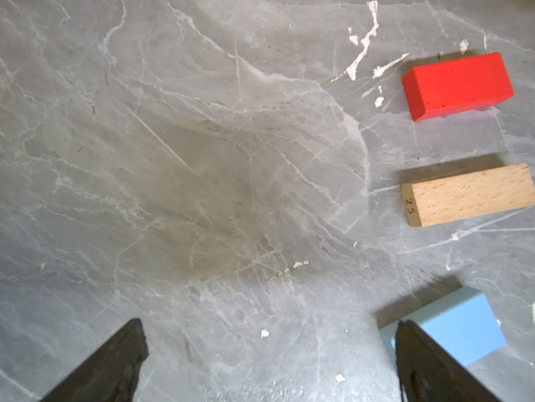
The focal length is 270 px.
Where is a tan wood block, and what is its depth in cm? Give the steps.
Location: (454, 198)
Edge pixels: (405, 206), (533, 184)
Apparent size = sqrt((533 - 405)^2 + (206 - 184)^2) = 130 px
Actual size ≈ 7.6 cm
Distance = focal length * actual size / apparent size = 270 * 7.6 / 130 = 15.8 cm
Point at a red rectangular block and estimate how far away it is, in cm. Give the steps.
Location: (462, 85)
Edge pixels: (453, 60), (463, 111)
Apparent size = sqrt((463 - 453)^2 + (111 - 60)^2) = 52 px
Actual size ≈ 3.1 cm
Distance = focal length * actual size / apparent size = 270 * 3.1 / 52 = 16.1 cm
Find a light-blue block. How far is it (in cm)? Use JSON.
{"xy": [456, 319], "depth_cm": 14.9}
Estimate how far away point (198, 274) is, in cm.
16.3
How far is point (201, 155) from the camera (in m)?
0.174
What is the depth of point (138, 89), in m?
0.179
